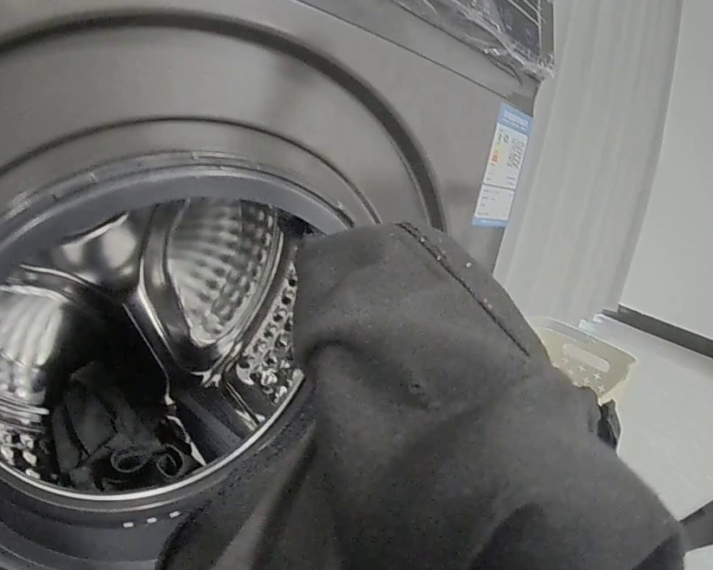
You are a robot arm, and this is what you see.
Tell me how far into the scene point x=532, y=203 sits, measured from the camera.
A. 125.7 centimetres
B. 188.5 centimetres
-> A
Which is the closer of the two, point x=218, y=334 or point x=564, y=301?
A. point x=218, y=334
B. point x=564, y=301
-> A
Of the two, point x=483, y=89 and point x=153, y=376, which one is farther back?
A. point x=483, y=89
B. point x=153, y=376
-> B
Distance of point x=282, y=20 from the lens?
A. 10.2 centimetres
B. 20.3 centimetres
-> B
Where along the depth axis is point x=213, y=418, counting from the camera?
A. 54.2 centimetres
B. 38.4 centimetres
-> A
